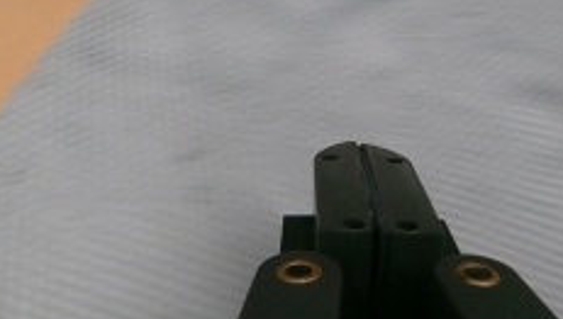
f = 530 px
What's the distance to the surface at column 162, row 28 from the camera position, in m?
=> 0.187
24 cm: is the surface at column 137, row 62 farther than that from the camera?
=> No
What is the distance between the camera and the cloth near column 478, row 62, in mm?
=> 176
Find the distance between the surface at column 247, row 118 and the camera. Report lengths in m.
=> 0.171
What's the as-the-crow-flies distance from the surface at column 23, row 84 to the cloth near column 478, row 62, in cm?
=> 15.1
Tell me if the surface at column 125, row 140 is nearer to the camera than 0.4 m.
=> Yes
